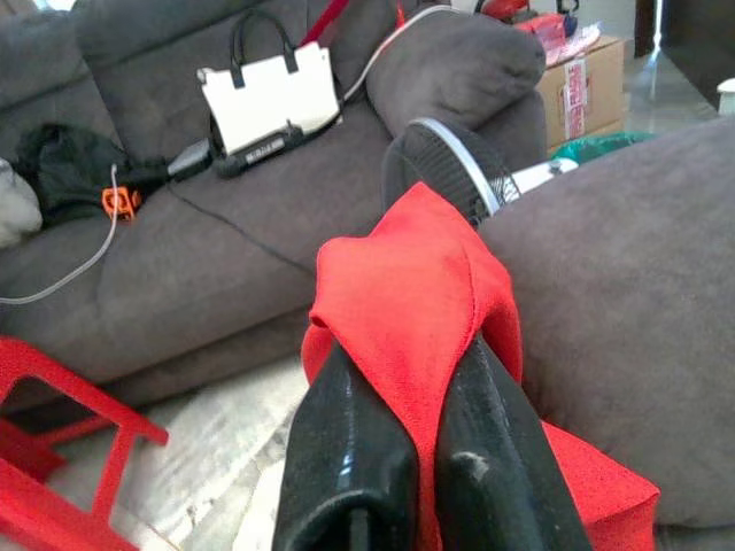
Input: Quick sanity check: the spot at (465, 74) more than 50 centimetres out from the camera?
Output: yes
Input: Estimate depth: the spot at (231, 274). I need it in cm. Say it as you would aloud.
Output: eighty-seven centimetres
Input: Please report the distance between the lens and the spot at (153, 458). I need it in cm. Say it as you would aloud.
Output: one hundred six centimetres
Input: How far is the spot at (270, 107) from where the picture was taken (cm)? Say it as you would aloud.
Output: one hundred three centimetres
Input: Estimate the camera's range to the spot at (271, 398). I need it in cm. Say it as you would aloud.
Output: one hundred seven centimetres
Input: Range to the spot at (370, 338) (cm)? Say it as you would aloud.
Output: seven centimetres
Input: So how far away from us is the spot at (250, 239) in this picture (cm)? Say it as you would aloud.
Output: eighty-seven centimetres
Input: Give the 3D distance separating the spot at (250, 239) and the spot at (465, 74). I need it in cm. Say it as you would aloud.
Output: forty-seven centimetres
